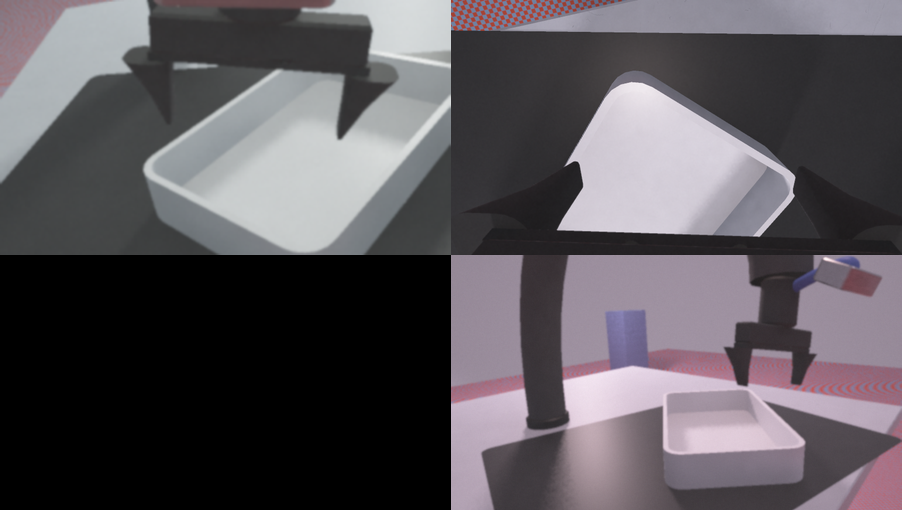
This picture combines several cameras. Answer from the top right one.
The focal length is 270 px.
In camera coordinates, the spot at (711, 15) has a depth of 236 millimetres.
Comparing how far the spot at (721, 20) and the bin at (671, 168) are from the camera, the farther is the bin at (671, 168).
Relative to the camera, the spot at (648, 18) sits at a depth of 230 millimetres.
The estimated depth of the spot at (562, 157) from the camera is 268 millimetres.
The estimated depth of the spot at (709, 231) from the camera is 322 millimetres.
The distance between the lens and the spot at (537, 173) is 271 millimetres.
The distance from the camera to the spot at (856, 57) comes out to 266 millimetres.
